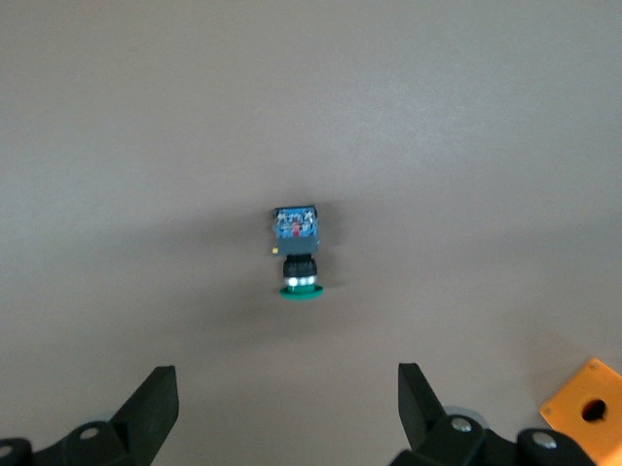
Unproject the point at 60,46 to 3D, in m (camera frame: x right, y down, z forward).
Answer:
(-0.209, -0.156, 0.313)

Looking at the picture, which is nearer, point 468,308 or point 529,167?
point 529,167

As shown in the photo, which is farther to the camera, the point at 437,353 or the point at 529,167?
the point at 437,353

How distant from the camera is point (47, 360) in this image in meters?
0.364

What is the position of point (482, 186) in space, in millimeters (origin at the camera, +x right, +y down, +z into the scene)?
(141, -39, 309)

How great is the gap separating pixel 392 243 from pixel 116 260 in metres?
0.248

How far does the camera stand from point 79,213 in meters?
0.336

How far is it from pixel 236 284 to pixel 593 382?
319 millimetres

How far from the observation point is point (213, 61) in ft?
1.006

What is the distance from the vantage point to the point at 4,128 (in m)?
0.328

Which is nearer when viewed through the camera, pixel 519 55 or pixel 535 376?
pixel 519 55

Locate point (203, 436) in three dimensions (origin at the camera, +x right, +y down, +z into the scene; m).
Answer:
(-0.105, 0.199, 0.366)

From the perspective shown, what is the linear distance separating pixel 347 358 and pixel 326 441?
0.290 feet

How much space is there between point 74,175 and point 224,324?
187 mm

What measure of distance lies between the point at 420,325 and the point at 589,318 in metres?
0.144

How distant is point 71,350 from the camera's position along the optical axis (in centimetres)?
36.0

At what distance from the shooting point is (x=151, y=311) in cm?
34.8

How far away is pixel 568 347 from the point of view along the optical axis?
0.327 m

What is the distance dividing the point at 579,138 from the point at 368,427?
0.310 m

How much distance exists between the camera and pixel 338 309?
336 millimetres

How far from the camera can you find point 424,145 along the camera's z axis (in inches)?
12.07
